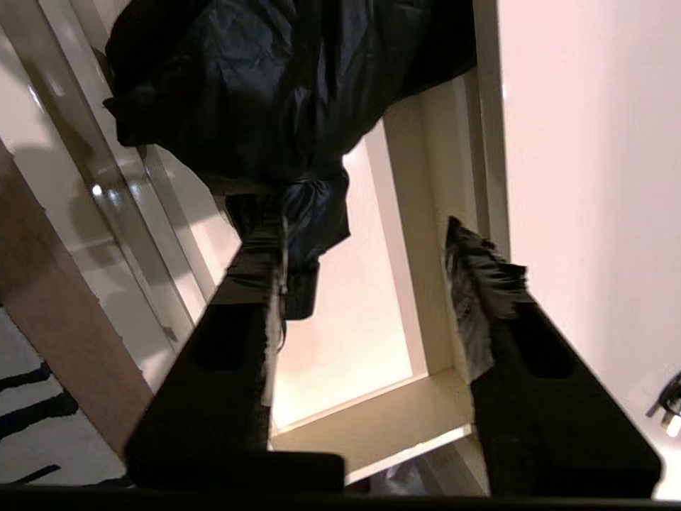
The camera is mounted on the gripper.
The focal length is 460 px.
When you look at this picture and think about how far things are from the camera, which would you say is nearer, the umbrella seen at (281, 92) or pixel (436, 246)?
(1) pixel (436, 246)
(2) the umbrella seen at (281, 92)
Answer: 2
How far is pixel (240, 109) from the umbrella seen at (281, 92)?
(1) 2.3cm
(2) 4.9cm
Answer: 1
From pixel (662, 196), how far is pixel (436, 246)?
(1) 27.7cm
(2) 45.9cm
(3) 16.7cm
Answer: 3
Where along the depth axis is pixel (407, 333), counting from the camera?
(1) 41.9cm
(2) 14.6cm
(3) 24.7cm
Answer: 1
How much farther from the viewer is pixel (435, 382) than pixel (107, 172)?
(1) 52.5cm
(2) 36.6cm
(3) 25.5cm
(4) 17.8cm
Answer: 4
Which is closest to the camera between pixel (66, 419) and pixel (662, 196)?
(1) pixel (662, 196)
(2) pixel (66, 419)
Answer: 1
